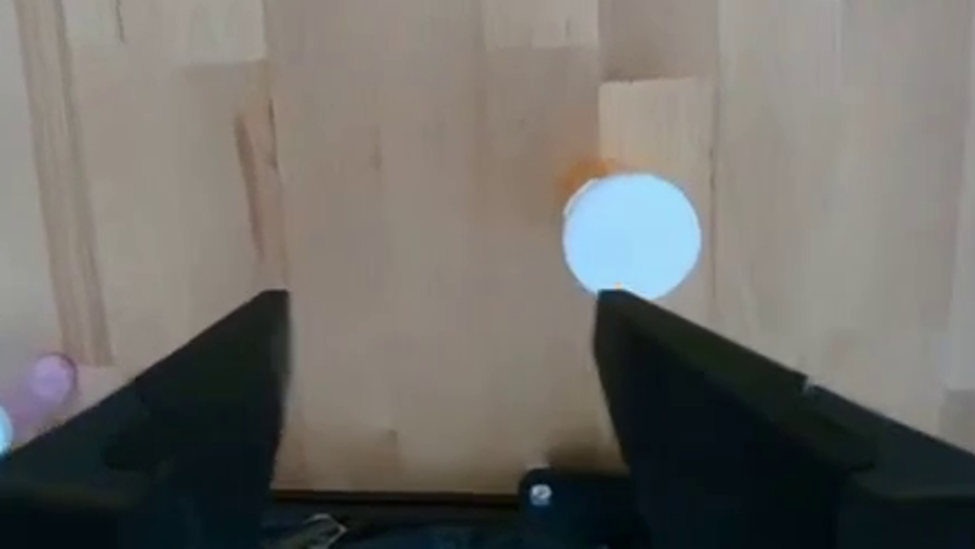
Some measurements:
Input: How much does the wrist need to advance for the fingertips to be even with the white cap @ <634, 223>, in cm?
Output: 12.5 cm
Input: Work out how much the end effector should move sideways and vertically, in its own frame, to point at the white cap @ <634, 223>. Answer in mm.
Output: 73 mm right, then 37 mm down
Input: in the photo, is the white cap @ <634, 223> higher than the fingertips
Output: yes
